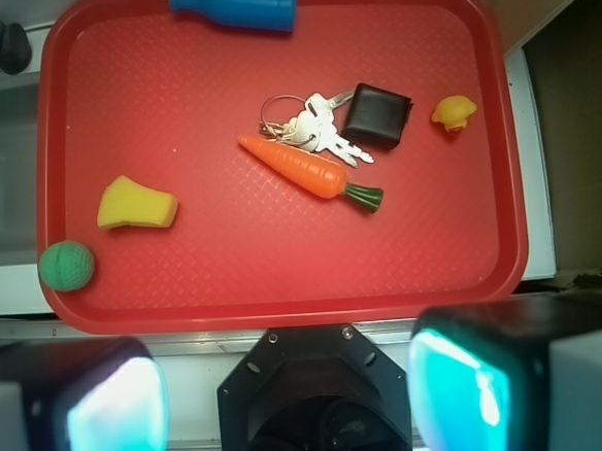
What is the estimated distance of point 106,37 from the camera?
0.30m

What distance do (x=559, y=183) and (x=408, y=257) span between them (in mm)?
153

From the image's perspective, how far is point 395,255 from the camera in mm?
289

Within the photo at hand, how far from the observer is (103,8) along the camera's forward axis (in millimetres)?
288

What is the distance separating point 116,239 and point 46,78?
15.8 cm

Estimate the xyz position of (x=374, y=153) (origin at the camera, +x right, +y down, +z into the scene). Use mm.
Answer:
(63, -62, 297)

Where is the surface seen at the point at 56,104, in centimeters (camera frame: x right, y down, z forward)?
(-21.6, -10.8, 28.2)

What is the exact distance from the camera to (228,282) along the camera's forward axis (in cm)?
28.1

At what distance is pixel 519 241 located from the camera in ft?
0.92

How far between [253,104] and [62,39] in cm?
18.6

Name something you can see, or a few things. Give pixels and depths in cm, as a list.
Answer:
- blue bottle [236, 5]: 27.8 cm

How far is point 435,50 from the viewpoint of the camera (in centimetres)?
30.9

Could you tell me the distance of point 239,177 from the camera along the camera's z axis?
0.952 feet

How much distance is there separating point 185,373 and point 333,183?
0.658ft

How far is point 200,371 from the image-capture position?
0.907 feet
